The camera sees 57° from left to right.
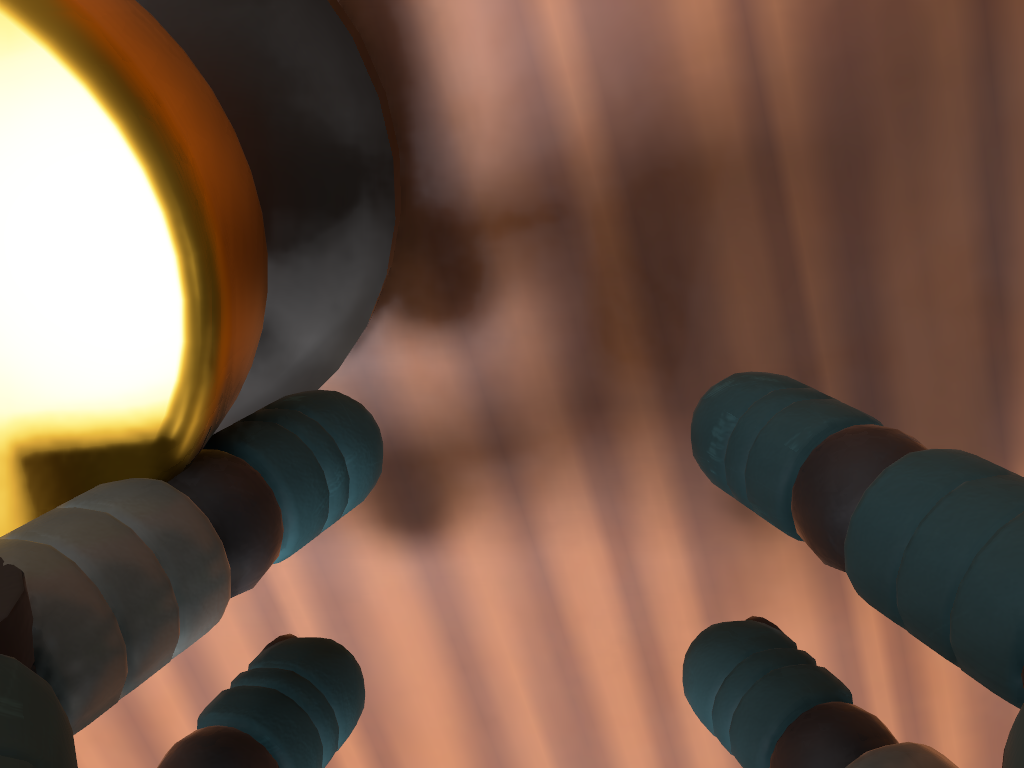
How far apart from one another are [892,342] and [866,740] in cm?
7.0

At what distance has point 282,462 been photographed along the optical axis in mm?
101

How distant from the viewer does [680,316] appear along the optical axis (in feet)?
0.501

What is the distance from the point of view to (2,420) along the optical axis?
90 millimetres

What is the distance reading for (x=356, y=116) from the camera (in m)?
0.131

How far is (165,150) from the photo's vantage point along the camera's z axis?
82mm

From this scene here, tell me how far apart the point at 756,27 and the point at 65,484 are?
0.110 m

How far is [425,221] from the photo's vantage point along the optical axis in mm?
147

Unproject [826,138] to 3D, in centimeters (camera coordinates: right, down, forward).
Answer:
(4.7, -3.7, 14.3)

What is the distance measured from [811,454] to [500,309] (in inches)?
2.56

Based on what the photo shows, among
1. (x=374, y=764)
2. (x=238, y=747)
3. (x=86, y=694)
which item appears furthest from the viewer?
(x=374, y=764)

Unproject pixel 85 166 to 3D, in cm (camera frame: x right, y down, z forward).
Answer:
(-3.7, -1.9, 8.1)

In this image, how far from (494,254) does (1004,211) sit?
0.080 meters

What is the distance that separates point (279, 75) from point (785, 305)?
0.277 feet

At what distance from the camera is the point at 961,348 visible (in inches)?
6.10

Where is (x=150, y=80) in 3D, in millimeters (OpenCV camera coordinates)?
(-32, -27, 83)

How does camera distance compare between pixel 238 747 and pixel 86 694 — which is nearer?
pixel 86 694

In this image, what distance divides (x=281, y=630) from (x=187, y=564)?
93mm

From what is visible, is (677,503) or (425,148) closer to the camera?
(425,148)

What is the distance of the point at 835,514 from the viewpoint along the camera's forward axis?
95 millimetres

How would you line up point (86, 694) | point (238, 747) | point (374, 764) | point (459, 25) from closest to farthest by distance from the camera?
point (86, 694), point (238, 747), point (459, 25), point (374, 764)

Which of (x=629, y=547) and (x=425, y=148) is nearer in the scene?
(x=425, y=148)

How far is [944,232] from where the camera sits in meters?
0.148
